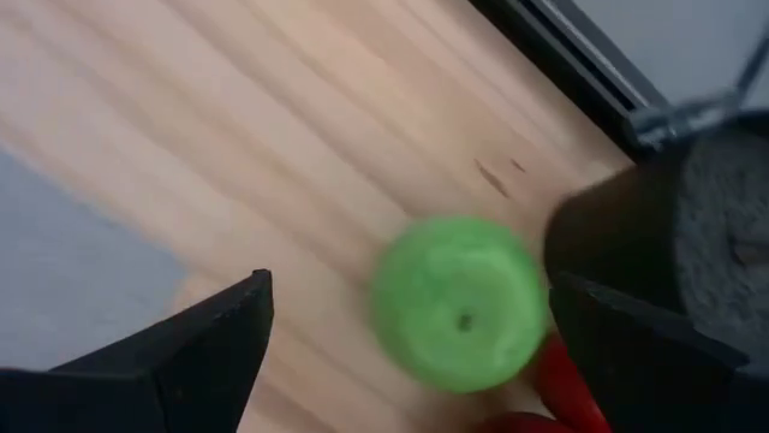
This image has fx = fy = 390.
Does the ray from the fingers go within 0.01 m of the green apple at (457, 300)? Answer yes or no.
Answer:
No
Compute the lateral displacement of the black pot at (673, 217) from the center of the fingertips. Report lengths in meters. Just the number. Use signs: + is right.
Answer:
0.103
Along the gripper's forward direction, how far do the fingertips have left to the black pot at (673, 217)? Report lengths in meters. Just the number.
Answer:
0.046
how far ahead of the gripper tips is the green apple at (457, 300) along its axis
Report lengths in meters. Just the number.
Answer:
0.034
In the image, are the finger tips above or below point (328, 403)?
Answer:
Above
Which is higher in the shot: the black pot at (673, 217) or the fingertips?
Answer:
The black pot at (673, 217)
